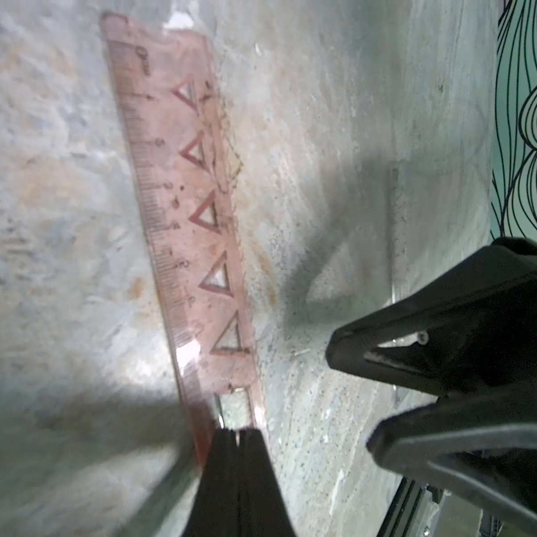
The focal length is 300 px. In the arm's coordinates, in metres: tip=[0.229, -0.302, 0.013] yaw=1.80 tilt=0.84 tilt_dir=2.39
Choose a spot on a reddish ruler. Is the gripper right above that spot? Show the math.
Reddish ruler: pixel (179, 195)
Spot straight below the gripper: (219, 432)
Gap right in the image ≈ -0.017 m
Gap up in the image ≈ 0.072 m
Image right, in the arm's axes = (cos(yaw), sin(yaw)) = (cos(1.80), sin(1.80)) = (-0.227, 0.974)
Image up, in the arm's axes = (-sin(yaw), cos(yaw)) = (-0.974, -0.227)
Move = gap right * image right + gap up * image up = -0.017 * (-0.227, 0.974) + 0.072 * (-0.974, -0.227) = (-0.066, -0.033) m
New position = tip + move = (0.229, -0.302) + (-0.066, -0.033) = (0.163, -0.335) m
Distance to move = sqrt((-0.066)^2 + (-0.033)^2) = 0.074 m
Lined up (within 0.02 m)? 0.074 >= 0.02, so no
